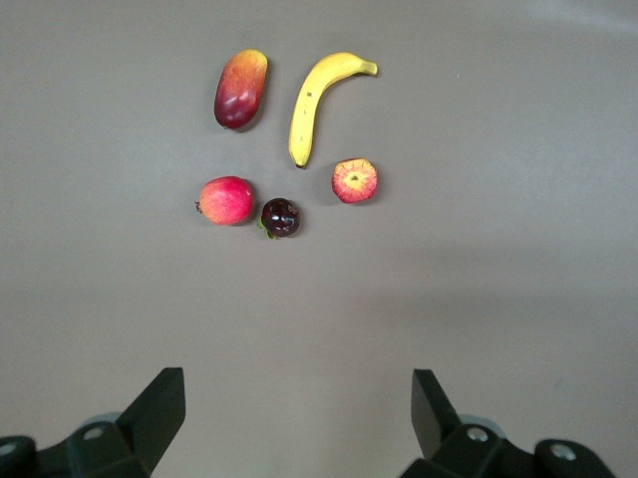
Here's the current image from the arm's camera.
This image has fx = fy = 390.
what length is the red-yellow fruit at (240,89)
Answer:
12 centimeters
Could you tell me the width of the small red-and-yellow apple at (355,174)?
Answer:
7 centimeters
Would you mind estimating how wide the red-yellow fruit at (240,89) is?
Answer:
6 centimeters
